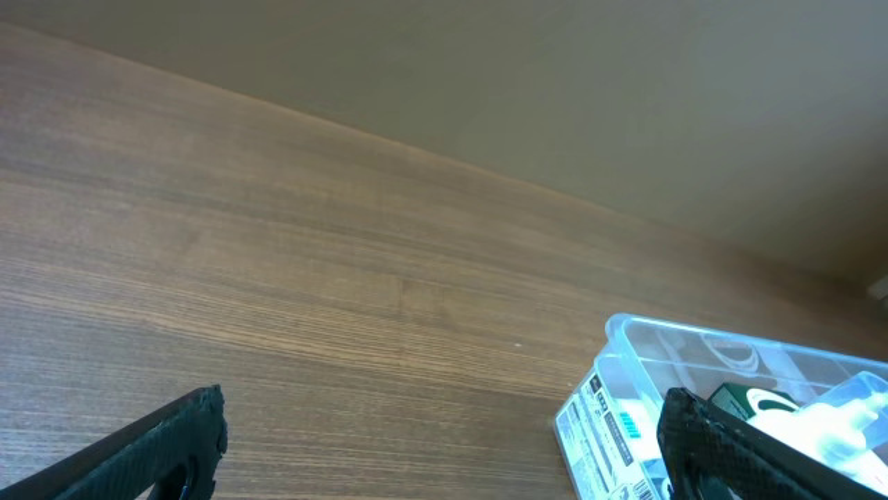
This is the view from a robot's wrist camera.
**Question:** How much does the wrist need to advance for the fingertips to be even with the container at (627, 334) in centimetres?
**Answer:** 15.8 cm.

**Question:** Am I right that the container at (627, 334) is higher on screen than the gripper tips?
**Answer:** Yes.

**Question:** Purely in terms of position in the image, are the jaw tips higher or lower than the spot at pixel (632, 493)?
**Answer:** The jaw tips are higher in the image.

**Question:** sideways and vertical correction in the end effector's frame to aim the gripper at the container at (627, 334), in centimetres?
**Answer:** Go 11.3 cm to the right and 9.7 cm down.

